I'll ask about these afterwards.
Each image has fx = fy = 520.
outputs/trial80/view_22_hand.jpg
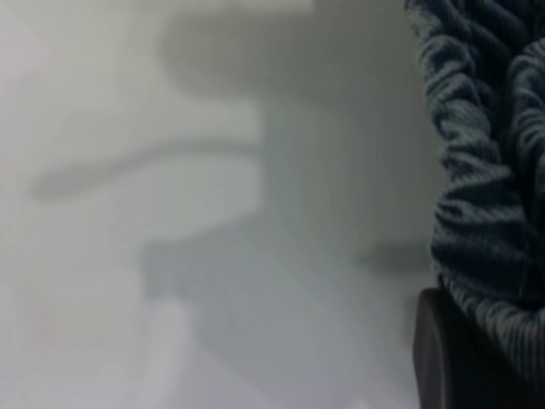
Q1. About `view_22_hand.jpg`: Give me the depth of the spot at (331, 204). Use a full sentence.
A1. The distance from the camera to the spot at (331, 204) is 16.9 cm.

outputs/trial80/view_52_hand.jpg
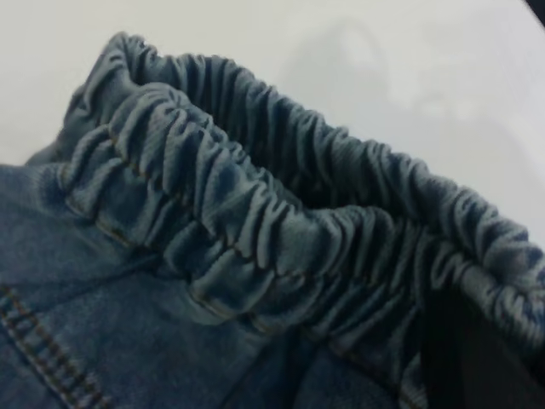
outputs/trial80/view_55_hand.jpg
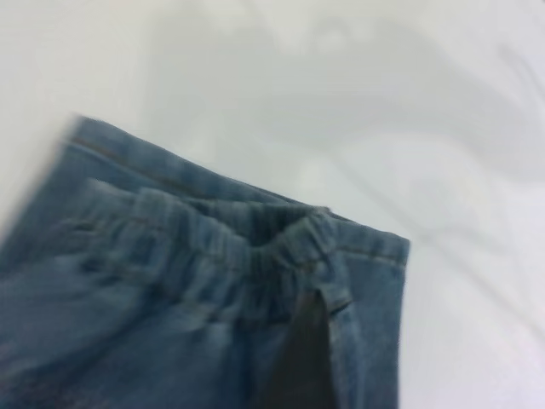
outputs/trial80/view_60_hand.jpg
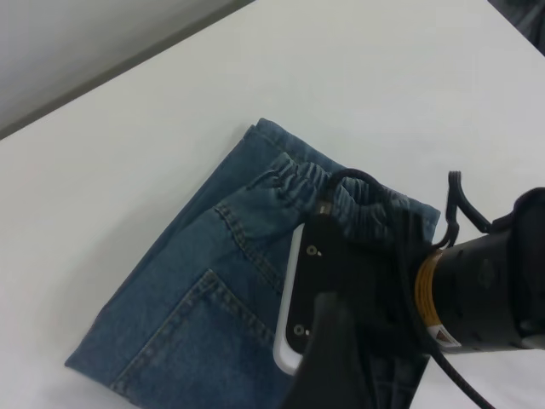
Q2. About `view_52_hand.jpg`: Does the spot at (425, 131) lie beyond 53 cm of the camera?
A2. No

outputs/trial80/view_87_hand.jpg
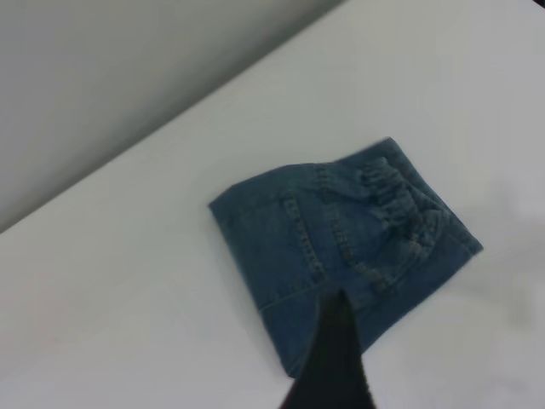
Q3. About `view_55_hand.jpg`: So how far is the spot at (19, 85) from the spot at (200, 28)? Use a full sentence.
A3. The 3D distance between the spot at (19, 85) and the spot at (200, 28) comes to 9.5 cm.

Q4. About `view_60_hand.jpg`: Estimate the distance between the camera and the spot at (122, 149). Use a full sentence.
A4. The estimated depth of the spot at (122, 149) from the camera is 42.5 cm.

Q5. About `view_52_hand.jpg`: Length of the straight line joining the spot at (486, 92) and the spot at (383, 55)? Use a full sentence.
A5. The distance from the spot at (486, 92) to the spot at (383, 55) is 7.6 cm.

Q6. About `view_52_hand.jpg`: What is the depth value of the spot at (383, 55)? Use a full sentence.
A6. The depth of the spot at (383, 55) is 32.5 cm.

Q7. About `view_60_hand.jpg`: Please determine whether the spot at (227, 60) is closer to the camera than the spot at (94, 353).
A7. No

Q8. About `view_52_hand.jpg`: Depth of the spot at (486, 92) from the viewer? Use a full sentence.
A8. Looking through the camera, the spot at (486, 92) is about 34.5 cm away.

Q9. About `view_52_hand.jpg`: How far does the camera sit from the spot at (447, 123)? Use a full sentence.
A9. The camera sees the spot at (447, 123) at a depth of 32.1 cm.

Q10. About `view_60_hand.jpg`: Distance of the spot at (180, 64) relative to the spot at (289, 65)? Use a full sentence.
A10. The real-world distance between the spot at (289, 65) and the spot at (180, 64) is approximately 10.4 cm.

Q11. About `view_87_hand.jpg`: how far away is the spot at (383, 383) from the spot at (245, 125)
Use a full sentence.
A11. Measured in 3D, the distance from the spot at (245, 125) to the spot at (383, 383) is 34.1 cm.

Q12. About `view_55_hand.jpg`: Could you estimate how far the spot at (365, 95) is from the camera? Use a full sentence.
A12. From where the picture was taken, the spot at (365, 95) is about 29.4 cm away.

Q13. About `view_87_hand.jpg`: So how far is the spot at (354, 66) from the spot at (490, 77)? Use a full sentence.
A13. Measured point to point, the spot at (354, 66) and the spot at (490, 77) are 17.5 cm apart.

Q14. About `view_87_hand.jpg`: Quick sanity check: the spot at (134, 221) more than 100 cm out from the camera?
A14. No

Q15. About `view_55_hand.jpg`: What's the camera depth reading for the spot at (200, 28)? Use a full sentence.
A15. The range from the camera to the spot at (200, 28) is 28.1 cm.

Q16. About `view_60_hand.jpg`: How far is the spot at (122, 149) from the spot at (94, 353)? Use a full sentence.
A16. Measured in 3D, the distance from the spot at (122, 149) to the spot at (94, 353) is 16.4 cm.

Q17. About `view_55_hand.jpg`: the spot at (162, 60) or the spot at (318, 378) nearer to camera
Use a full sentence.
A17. Of the two, the spot at (162, 60) and the spot at (318, 378), the one nearest the camera is the spot at (318, 378).

